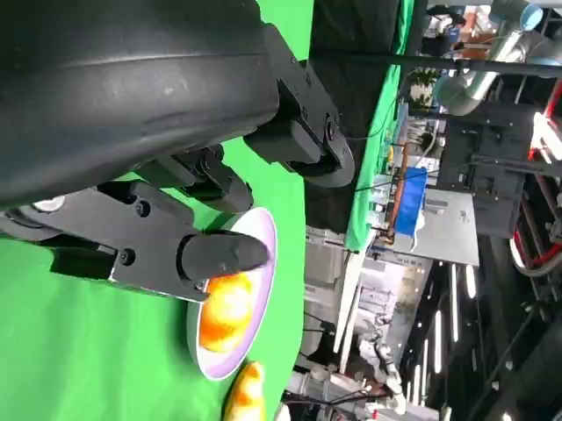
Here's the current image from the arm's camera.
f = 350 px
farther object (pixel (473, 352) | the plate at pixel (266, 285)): Pixel (473, 352).
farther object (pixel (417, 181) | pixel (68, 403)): Pixel (417, 181).
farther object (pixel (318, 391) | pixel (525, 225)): Pixel (525, 225).
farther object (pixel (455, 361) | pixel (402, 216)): Pixel (455, 361).
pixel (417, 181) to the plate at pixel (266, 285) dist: 0.87 m.
